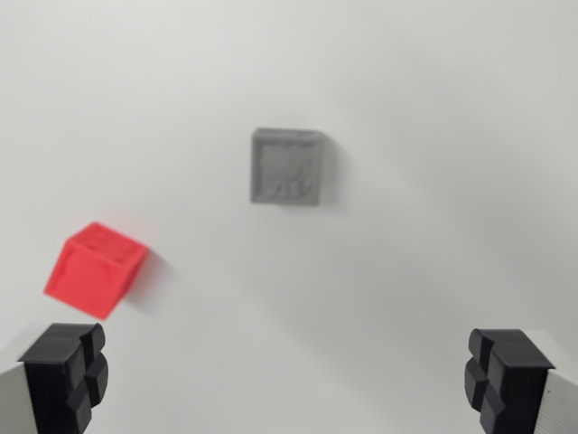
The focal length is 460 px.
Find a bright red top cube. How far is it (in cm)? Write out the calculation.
Location: (99, 262)
Opposite edges: (77, 307), (114, 231)
Size in the image = sqrt((114 - 77)**2 + (307 - 231)**2) = 85 px
Actual size ~ 7.1 cm
Distance from the camera = focal length * actual size / size in the image = 460 * 7.1 / 85 = 38.4 cm
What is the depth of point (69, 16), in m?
0.370
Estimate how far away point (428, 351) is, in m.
0.453
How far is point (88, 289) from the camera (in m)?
0.381
